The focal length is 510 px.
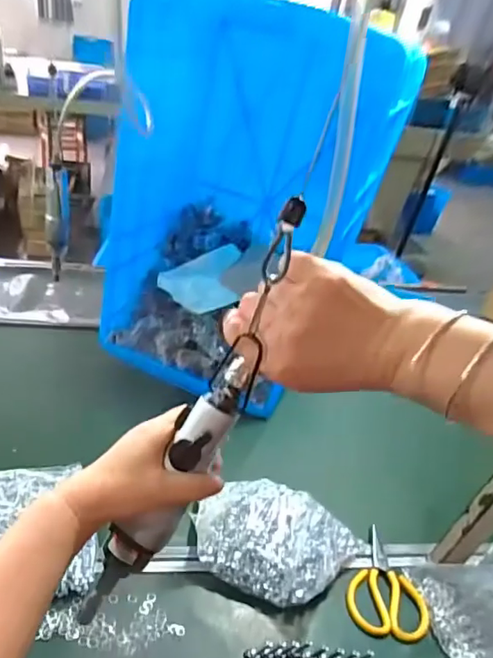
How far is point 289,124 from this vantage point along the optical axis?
1102 mm

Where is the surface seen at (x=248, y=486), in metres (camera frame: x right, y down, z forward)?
(0.003, 0.229, 0.711)

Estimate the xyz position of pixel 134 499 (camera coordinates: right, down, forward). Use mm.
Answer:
(-80, 123, 340)

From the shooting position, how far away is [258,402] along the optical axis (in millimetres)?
954

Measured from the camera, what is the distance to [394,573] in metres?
0.698

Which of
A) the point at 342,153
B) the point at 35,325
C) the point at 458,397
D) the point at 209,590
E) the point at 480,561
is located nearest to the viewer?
the point at 458,397

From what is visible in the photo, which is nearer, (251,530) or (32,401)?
(251,530)

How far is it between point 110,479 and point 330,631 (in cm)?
43.0

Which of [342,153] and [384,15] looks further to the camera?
[384,15]

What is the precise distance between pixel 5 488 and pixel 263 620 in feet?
1.310

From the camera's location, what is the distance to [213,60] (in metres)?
1.082

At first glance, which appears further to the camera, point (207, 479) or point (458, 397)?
point (207, 479)

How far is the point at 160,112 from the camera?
98.1 cm

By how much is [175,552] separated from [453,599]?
14.97 inches

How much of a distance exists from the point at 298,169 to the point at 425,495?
25.23 inches

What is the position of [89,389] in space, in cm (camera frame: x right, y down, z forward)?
(-41.3, 16.5, 130.1)

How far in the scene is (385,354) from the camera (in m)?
0.339

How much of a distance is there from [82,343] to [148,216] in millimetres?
444

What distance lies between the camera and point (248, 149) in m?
1.166

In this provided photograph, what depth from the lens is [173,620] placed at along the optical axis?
0.550m

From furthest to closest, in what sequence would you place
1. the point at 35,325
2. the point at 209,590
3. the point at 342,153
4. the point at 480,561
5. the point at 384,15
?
the point at 35,325 → the point at 384,15 → the point at 480,561 → the point at 209,590 → the point at 342,153

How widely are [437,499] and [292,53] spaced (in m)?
0.779

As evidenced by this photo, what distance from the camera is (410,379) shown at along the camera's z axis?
1.089 ft
